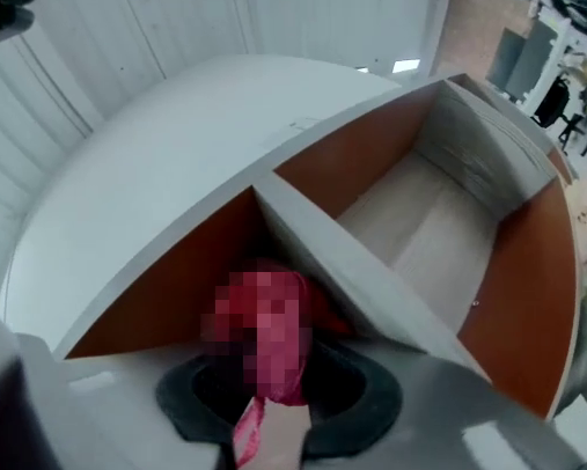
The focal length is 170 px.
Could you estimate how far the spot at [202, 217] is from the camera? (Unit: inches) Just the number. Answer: 2.8
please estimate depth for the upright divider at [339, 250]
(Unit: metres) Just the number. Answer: 0.066
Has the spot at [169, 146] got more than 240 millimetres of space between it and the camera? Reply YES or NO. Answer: YES
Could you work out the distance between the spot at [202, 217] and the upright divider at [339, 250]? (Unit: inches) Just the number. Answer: 2.3
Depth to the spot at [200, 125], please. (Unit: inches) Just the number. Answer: 14.4
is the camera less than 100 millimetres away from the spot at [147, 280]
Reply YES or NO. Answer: YES
